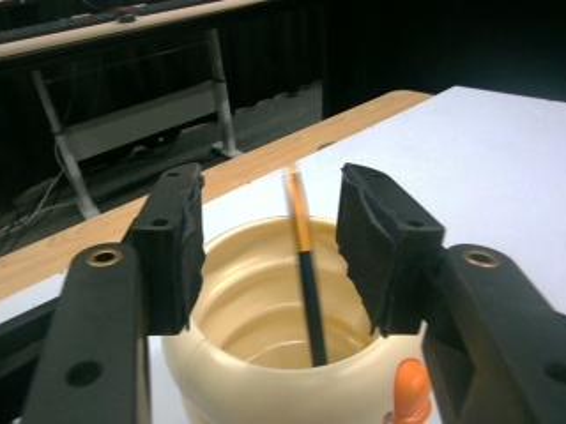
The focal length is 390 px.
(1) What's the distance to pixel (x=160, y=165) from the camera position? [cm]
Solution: 196.6 cm
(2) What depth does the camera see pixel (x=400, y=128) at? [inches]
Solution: 19.9 in
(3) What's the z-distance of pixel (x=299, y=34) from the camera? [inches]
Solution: 96.9 in
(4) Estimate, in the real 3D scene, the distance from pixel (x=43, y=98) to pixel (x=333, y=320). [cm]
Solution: 149.9 cm
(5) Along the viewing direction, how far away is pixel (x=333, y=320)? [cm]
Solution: 20.1 cm
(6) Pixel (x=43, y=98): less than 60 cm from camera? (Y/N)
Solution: N
